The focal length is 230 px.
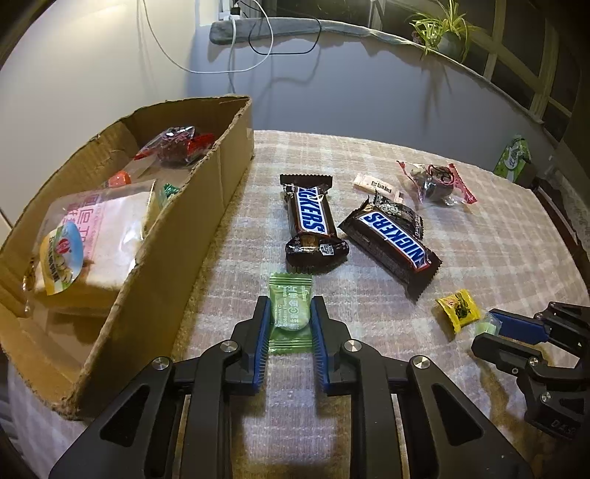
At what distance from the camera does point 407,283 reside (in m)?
0.136

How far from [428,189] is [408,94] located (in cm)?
55.5

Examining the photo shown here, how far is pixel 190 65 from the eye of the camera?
1.382 ft

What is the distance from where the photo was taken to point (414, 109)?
539mm

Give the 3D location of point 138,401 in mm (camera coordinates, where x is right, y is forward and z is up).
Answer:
(-50, 48, -51)

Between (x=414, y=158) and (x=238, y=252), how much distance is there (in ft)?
0.829

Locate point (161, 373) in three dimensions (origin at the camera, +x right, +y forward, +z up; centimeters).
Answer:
(-4.5, 6.0, -4.4)

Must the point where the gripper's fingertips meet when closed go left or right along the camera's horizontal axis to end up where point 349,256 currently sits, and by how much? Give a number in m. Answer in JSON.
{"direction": "right", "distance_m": 0.040}

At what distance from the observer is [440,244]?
164 mm

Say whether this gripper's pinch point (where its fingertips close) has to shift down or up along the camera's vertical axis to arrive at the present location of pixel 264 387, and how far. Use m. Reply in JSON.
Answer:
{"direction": "down", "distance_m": 0.036}

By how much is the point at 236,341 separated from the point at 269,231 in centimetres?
9.1

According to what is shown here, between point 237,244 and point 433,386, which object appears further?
point 237,244

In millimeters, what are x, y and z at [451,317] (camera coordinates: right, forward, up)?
(101, 111, -46)

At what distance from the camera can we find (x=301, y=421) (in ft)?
0.281

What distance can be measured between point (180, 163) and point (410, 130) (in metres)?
0.707

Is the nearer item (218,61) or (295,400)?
(295,400)

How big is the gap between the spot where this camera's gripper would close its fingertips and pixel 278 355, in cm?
3.3

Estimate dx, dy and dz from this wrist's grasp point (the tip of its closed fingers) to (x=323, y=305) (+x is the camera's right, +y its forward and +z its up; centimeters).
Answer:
(1.7, -1.9, 0.4)

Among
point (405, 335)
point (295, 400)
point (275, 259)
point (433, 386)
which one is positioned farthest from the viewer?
point (275, 259)

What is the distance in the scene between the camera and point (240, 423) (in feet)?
0.273

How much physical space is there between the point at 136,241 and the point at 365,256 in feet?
0.476

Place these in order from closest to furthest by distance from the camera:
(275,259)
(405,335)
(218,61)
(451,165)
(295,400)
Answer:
(295,400) → (405,335) → (275,259) → (451,165) → (218,61)

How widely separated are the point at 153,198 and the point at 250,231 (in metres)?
0.073

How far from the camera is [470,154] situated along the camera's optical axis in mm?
610

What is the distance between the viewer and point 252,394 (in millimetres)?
67

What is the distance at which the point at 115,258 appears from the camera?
0.094 metres

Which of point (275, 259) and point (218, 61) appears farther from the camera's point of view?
point (218, 61)
